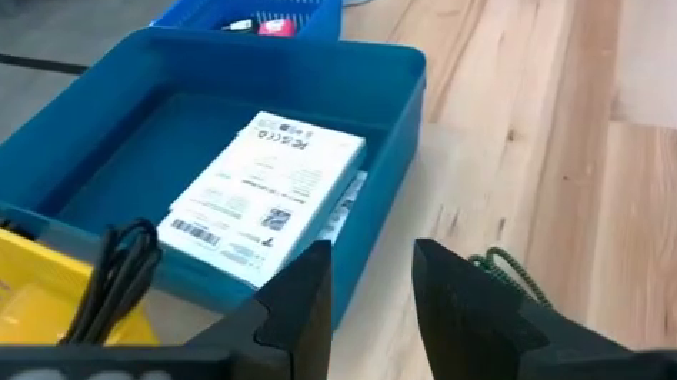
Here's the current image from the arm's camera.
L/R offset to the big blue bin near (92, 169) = Left: 0.201 m
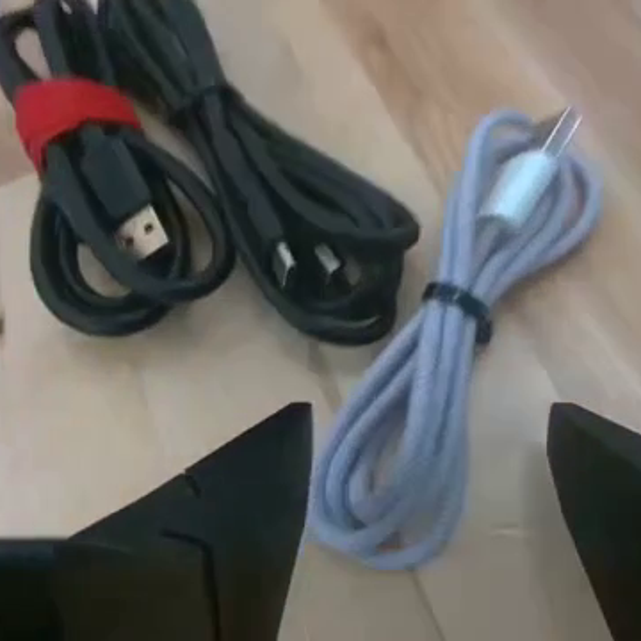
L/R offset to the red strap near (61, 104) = Left: 0.091 m
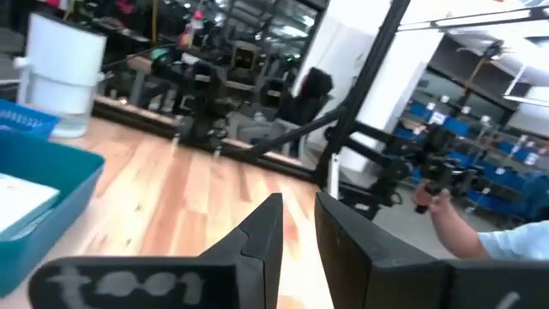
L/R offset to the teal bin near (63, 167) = Left: 0.285 m
